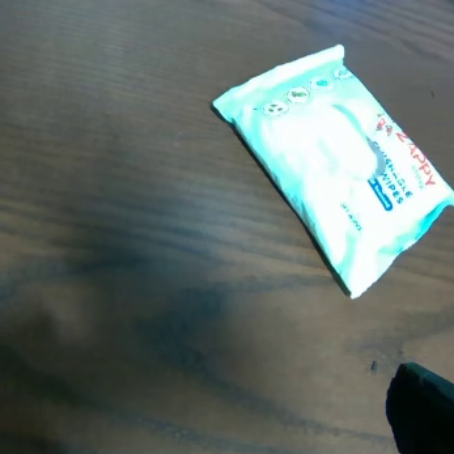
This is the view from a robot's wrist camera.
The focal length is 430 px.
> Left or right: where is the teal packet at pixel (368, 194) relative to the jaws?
Right!
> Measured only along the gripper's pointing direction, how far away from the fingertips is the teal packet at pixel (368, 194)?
The teal packet at pixel (368, 194): 12.1 cm.
